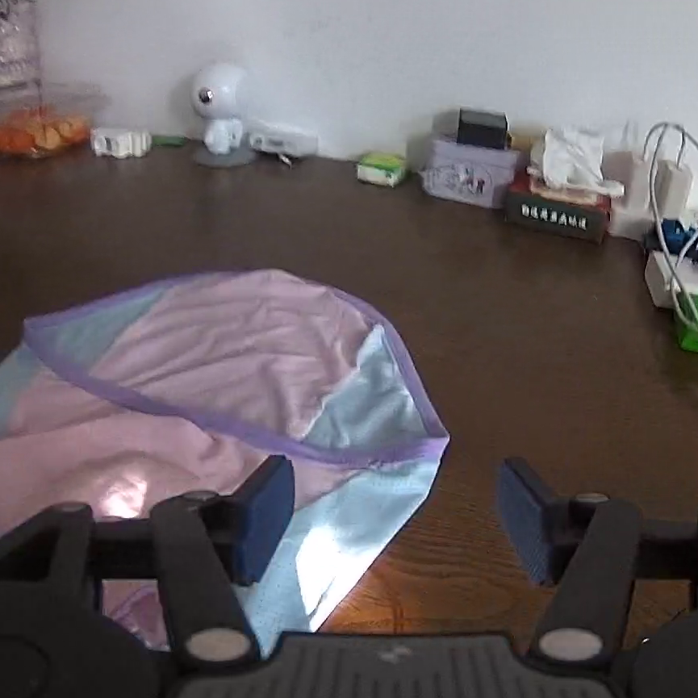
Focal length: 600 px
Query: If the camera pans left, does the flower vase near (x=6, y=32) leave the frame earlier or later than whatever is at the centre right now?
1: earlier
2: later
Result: 2: later
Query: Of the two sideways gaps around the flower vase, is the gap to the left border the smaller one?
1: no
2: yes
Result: 2: yes
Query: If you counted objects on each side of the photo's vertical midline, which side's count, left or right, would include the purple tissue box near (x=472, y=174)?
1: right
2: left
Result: 1: right
